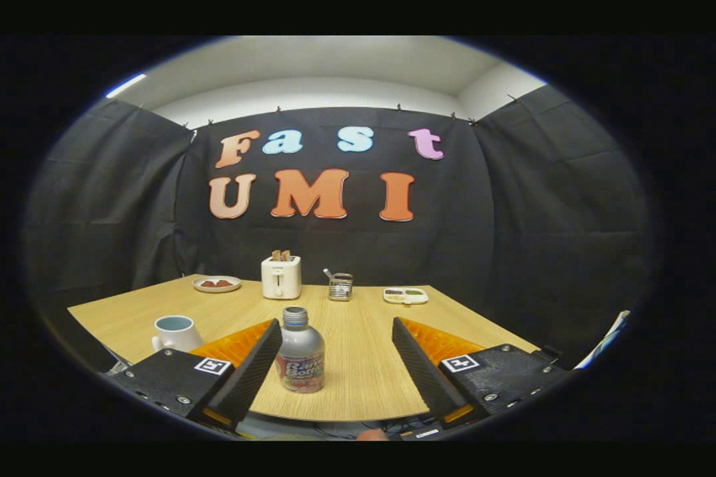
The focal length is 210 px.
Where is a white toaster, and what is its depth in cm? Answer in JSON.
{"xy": [281, 277], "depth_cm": 78.4}
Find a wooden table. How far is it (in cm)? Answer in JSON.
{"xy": [357, 358], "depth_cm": 37.7}
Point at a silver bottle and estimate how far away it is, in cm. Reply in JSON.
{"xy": [299, 351], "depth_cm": 23.3}
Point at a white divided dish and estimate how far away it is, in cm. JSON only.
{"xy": [405, 295], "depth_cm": 77.6}
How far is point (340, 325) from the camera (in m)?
0.559
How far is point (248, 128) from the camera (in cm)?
109.3
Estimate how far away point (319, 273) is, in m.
1.039
